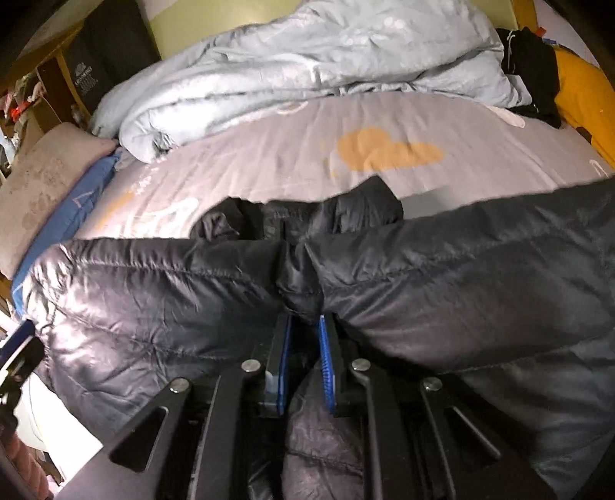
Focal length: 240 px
Let me know the depth of the point at (284, 187).
=> Roughly 25.9 centimetres.
how much further back is the point at (415, 150) compared to the point at (439, 173)
=> Roughly 3.5 centimetres.
Less than 20 centimetres between the lens and the point at (338, 240)? True or false?
=> true
What depth does the camera see the point at (184, 133) at?
=> Estimated at 45.3 centimetres.
